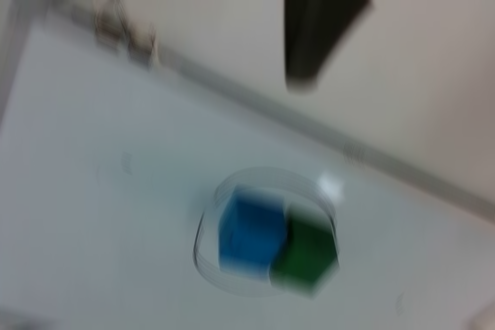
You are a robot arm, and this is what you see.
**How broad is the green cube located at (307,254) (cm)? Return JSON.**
{"result_cm": 5.4}

